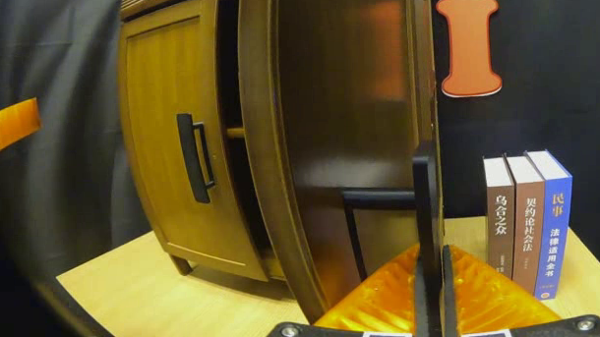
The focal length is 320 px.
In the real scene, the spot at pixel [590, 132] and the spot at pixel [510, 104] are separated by 263 mm, point to point.
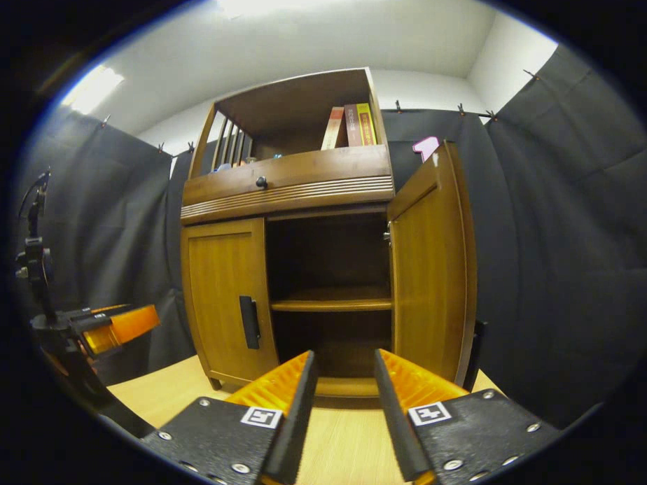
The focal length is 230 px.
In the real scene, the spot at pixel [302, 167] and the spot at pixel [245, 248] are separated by 251 mm, point to point.
